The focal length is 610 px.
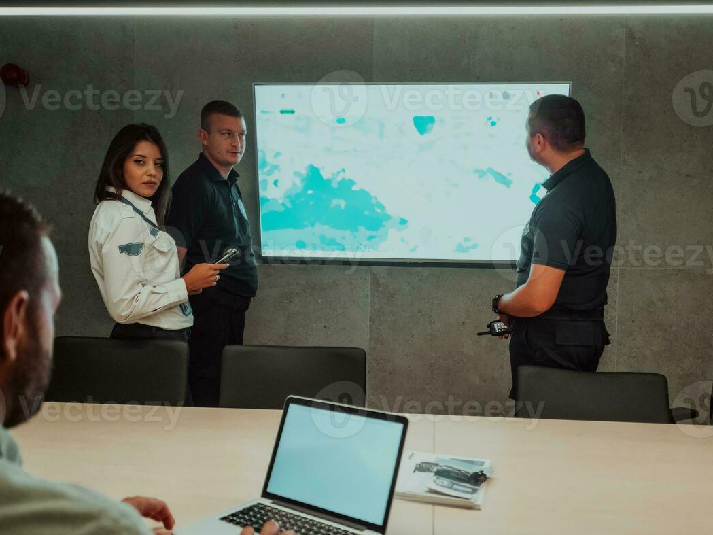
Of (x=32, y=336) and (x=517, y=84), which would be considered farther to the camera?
(x=517, y=84)

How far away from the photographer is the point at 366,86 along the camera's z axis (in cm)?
387

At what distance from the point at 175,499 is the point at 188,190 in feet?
6.70

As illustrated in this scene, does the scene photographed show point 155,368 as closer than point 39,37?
Yes

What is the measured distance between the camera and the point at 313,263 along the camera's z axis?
4.01 m

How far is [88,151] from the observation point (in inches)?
164

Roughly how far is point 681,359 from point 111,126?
13.2 feet

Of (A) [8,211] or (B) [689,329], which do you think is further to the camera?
(B) [689,329]

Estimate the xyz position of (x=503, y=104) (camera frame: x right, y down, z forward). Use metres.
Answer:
(0.91, -1.00, 3.74)

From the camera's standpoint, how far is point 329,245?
3.94 meters

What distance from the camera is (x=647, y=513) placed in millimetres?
1399

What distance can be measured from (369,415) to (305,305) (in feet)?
8.96

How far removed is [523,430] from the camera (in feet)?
6.62

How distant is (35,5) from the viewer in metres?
1.78

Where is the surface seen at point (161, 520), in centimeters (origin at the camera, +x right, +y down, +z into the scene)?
(-41, 53, 129)

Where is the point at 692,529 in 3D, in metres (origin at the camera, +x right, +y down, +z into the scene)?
(0.75, 0.58, 1.32)

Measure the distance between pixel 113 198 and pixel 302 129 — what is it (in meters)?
1.56

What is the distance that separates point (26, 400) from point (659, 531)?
128 centimetres

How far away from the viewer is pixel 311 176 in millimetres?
3897

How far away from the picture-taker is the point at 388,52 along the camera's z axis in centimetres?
394

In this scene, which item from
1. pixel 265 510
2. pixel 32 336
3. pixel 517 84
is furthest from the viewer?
pixel 517 84

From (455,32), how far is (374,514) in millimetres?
3331

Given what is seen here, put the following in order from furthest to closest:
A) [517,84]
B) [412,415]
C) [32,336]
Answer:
[517,84] > [412,415] > [32,336]
